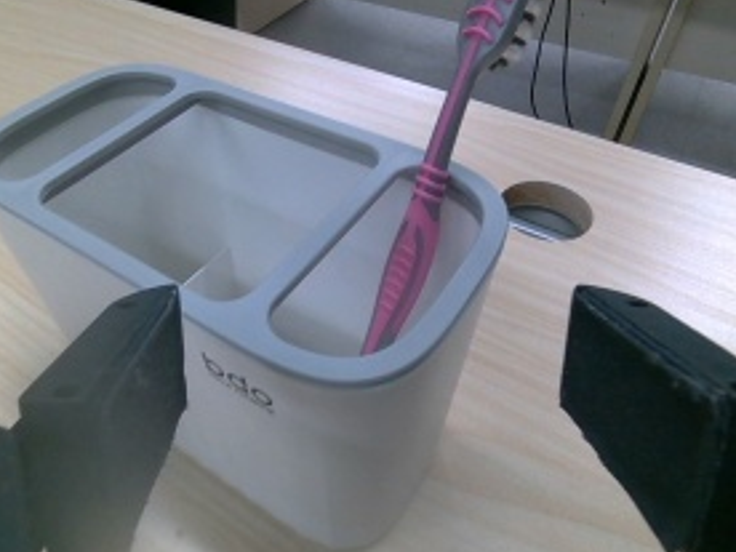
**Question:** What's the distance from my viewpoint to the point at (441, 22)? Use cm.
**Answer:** 196.9 cm or so.

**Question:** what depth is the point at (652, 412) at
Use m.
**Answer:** Somewhere near 0.078 m.

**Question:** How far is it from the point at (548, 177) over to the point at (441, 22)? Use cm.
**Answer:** That's roughly 181.4 cm.

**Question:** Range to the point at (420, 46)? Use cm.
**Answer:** The point at (420, 46) sits about 186.3 cm away.

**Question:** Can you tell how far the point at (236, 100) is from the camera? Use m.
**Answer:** That's 0.182 m.

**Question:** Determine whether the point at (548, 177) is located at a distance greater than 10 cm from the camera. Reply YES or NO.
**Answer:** YES

